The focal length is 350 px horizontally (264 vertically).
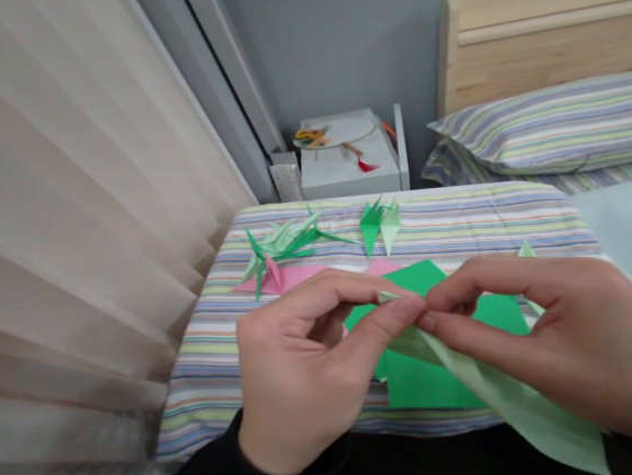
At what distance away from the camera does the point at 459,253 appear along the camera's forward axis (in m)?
0.44

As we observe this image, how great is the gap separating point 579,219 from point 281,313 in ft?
1.52

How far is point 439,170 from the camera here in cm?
125.6

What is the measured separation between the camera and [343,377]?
142 millimetres

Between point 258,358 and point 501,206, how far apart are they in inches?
18.33

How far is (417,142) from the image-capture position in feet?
4.56

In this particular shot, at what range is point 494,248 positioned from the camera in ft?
1.43

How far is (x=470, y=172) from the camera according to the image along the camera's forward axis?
0.98m

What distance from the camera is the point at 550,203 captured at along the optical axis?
0.47m

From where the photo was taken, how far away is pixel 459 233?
468mm

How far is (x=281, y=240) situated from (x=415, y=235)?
0.19 m

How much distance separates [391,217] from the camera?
48.9 cm

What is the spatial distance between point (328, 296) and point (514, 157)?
745 mm

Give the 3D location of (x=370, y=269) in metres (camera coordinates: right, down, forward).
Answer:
(0.070, 0.055, 0.441)

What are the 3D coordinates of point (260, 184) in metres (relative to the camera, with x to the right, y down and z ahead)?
(-0.142, -0.183, 0.965)

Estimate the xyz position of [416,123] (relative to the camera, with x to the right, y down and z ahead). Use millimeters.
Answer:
(362, -536, 1282)

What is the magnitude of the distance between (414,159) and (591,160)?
2.604ft
